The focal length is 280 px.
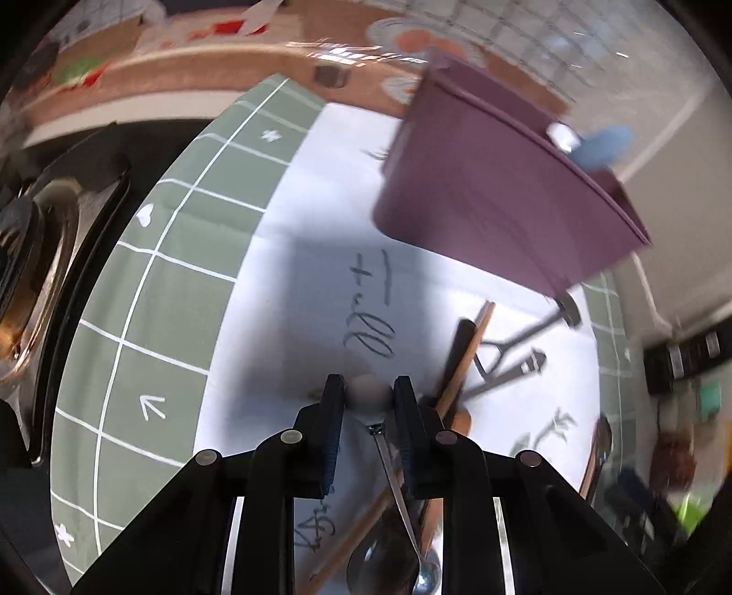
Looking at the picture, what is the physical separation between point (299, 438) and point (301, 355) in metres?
0.06

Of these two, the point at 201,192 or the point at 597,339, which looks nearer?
the point at 201,192

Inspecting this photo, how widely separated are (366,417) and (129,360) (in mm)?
115

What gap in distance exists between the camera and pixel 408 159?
0.12 meters

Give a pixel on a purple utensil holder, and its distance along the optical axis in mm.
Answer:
(494, 182), 119 mm

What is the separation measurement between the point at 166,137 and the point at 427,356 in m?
0.26

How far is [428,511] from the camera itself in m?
0.11

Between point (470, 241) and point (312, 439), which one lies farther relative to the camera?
point (470, 241)

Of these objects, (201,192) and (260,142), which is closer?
(201,192)

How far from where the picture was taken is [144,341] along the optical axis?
10.3 cm

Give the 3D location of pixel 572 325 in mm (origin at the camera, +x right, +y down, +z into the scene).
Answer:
(184, 15, 203)

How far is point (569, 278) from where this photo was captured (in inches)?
6.88

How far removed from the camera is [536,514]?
4.1 cm

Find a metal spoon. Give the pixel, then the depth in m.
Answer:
(398, 494), 0.114 m

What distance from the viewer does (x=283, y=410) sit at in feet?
0.39

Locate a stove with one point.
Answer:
[46, 274]

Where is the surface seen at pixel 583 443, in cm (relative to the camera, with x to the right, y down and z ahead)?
(17.8, 11.1, 16.0)

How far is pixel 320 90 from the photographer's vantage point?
0.21 metres

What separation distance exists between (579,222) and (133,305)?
24.5 cm

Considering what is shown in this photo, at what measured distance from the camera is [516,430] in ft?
0.49
